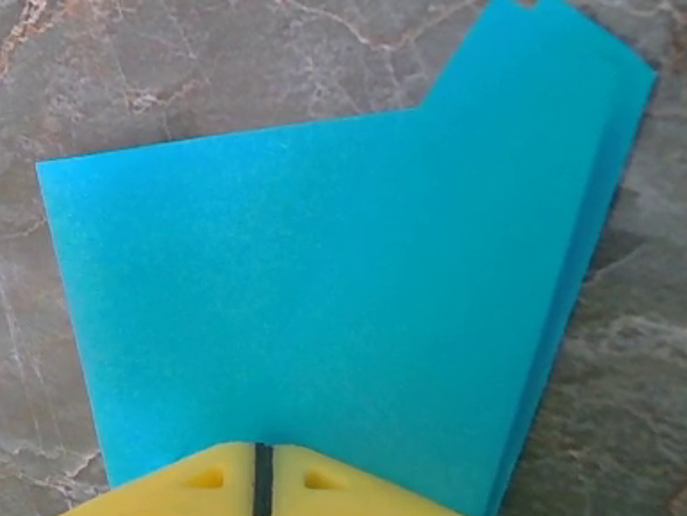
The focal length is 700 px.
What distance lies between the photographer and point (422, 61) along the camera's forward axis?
0.071 m

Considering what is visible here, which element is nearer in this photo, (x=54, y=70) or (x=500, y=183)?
(x=500, y=183)

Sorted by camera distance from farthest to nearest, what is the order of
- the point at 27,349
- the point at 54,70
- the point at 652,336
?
the point at 27,349
the point at 54,70
the point at 652,336

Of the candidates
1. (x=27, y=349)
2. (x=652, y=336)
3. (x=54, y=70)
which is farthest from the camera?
(x=27, y=349)

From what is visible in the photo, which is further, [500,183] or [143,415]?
[143,415]

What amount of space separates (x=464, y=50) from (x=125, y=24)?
0.047 meters

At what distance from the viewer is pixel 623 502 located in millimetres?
73

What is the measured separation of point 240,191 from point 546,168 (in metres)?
0.036

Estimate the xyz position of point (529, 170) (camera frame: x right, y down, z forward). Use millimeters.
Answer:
(17, -8, 67)

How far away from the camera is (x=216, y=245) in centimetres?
8.8

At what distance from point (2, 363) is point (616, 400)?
0.105 m

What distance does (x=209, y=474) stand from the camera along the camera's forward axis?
0.265 ft

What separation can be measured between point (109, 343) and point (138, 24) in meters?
0.048

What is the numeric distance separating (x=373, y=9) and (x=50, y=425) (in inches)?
3.67

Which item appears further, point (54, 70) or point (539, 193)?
point (54, 70)

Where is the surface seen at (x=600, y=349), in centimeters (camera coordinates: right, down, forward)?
(2.4, 0.9, 7.0)

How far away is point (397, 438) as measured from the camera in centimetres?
8.2

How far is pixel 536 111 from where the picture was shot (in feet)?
0.215

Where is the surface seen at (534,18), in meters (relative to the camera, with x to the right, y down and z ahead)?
(0.017, -0.022, 0.064)

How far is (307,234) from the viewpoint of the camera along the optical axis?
81 millimetres

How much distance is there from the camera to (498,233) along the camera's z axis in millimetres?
70

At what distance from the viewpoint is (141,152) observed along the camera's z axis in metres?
0.092

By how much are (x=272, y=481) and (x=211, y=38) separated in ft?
0.173
